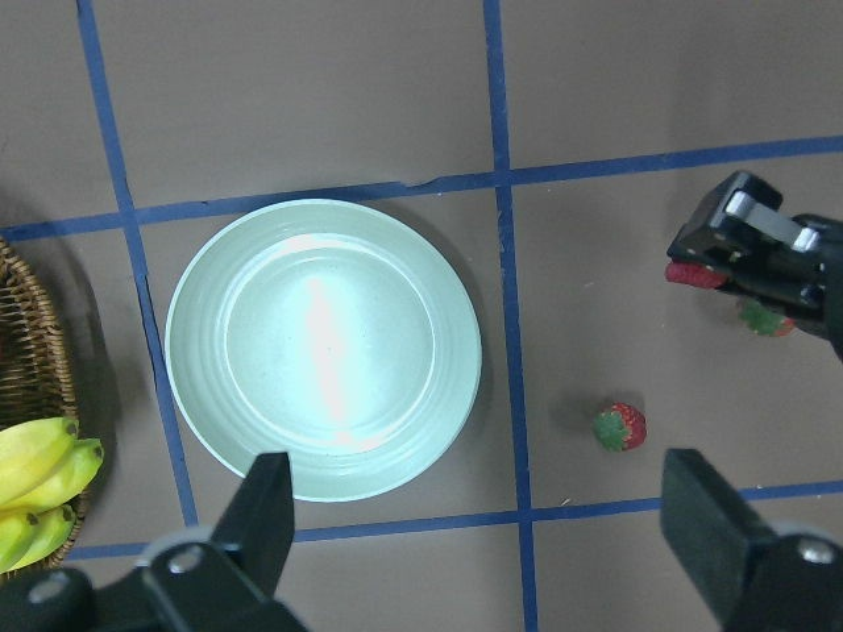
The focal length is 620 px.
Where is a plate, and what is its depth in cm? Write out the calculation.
Pixel: (323, 339)
Edge pixels: (175, 291), (471, 406)
Size in the image = √((471 − 175)² + (406 − 291)²) = 318 px
True size ≈ 19.8 cm
Distance from the camera = focal length × true size / size in the image = 620 × 19.8 / 318 = 38.6 cm
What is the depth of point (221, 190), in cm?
38.9
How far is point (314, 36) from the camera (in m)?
0.367
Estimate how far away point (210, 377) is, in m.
0.404
